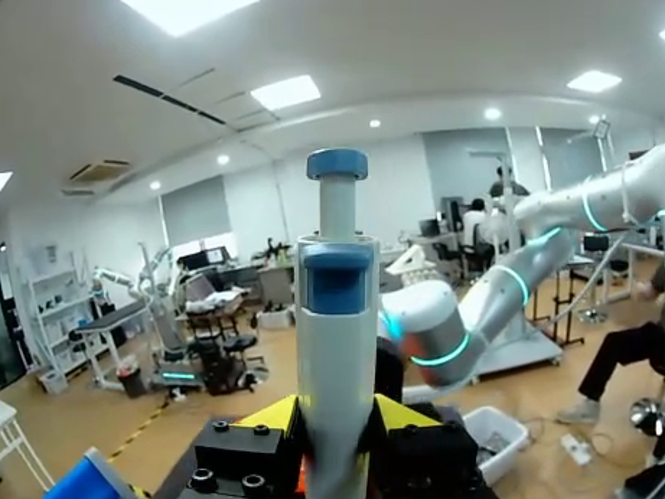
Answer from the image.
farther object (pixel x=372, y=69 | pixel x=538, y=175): pixel x=538, y=175
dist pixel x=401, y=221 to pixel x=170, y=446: 4.67 m
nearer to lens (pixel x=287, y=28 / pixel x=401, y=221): pixel x=287, y=28
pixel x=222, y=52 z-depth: 1.80 m
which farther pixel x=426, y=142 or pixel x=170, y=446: pixel x=426, y=142
